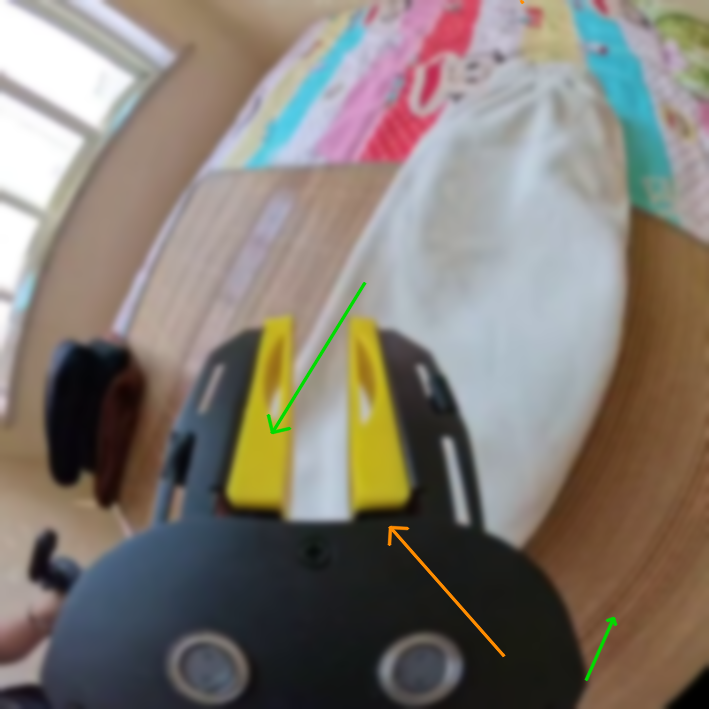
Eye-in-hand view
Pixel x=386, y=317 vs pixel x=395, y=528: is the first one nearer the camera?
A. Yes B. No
B.
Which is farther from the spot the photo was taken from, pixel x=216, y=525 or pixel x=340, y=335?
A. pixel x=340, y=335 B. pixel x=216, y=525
A.
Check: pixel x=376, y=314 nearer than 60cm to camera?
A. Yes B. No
A.
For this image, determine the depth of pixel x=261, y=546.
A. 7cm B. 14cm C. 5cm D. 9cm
C.
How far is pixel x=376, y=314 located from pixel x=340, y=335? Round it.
4cm
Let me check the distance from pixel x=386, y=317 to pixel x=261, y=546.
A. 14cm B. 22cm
B.
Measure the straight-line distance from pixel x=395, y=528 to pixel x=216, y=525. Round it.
3cm
